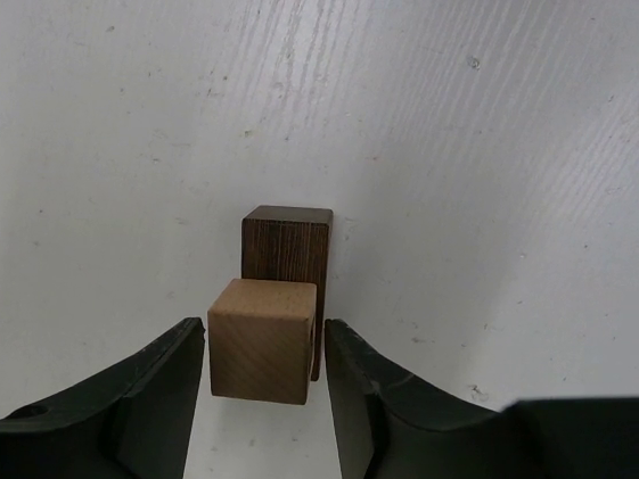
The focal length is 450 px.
<question>Tell the distance of the fingers tips to the dark block at pixel 286,242.</question>
<answer>My estimate: 1.2 inches.</answer>
<question>Check the distance from my fingertips to the tan cube at pixel 262,340.</question>
<answer>Approximately 0.9 inches.</answer>
